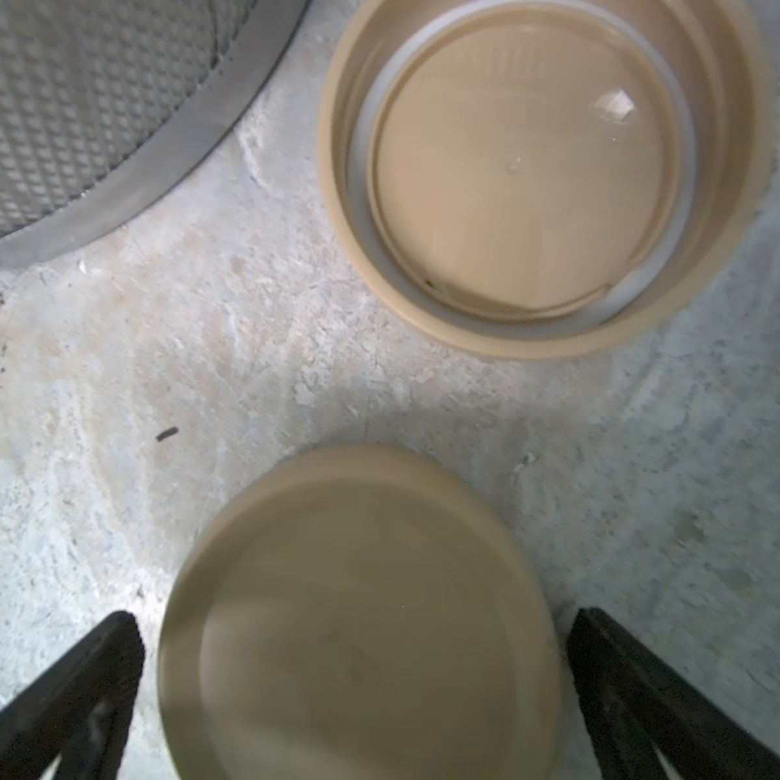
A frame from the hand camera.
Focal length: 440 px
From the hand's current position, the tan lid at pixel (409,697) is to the right.
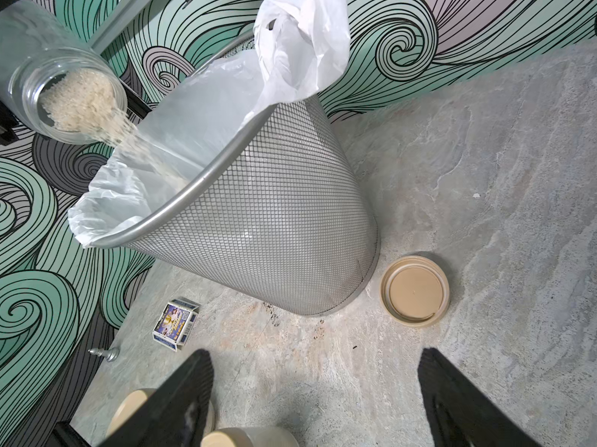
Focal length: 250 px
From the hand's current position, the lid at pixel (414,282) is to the right.
